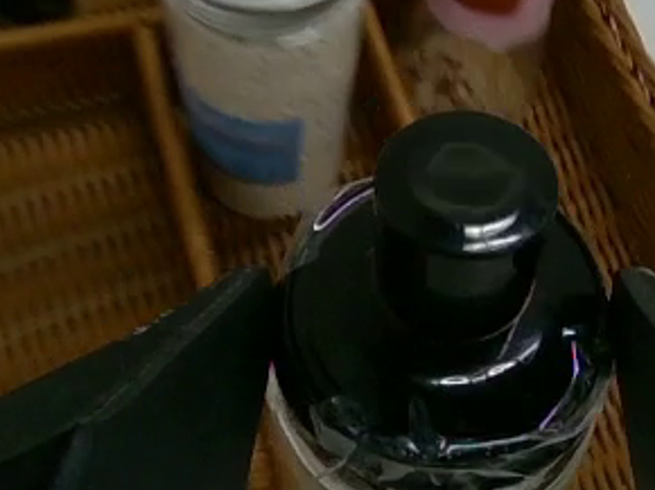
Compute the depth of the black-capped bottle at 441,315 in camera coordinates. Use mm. 113 millimeters
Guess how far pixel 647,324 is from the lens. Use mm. 105 millimeters
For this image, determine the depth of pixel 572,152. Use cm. 38 centimeters
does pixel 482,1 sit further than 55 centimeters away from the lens no
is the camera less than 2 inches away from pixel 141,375 no
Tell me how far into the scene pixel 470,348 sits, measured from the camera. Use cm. 12 centimeters
